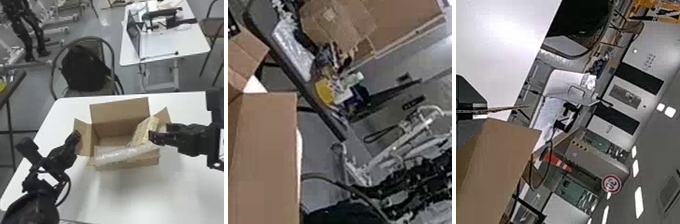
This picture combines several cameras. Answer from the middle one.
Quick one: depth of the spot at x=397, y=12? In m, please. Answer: That's 3.539 metres.
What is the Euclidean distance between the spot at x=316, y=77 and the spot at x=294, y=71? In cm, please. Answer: They're about 24.5 centimetres apart.
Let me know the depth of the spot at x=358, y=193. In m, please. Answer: 1.456 metres, roughly.
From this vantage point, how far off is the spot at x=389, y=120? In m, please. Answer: Depth: 4.968 metres.
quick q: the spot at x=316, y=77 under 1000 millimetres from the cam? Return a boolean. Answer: false
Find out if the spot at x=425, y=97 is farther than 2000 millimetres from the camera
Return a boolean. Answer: true
